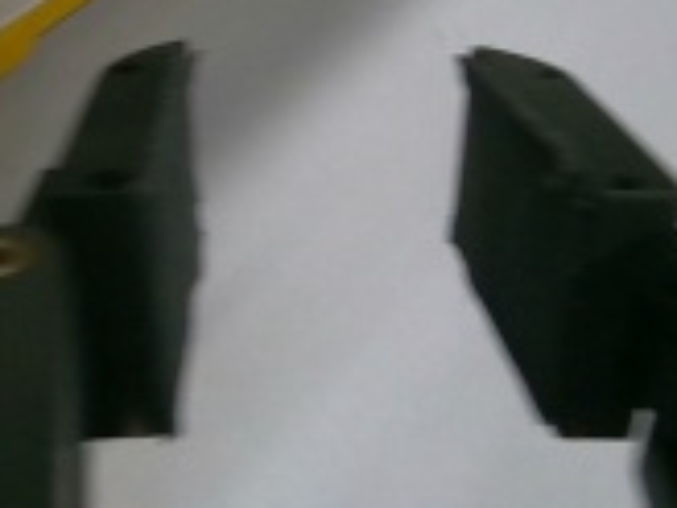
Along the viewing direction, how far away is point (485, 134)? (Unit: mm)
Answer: About 106 mm.
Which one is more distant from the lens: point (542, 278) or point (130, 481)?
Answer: I'd go with point (130, 481).
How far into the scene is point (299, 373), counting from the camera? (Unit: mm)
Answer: It's roughly 243 mm from the lens.
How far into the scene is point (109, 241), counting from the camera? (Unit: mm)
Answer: Close to 84 mm.
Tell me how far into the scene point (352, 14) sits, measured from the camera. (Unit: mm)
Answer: About 301 mm.
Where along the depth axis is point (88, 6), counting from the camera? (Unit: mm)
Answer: Approximately 289 mm.
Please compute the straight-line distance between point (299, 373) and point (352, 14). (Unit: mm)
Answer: Looks like 128 mm.
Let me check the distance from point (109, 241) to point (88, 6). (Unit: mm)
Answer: roughly 228 mm
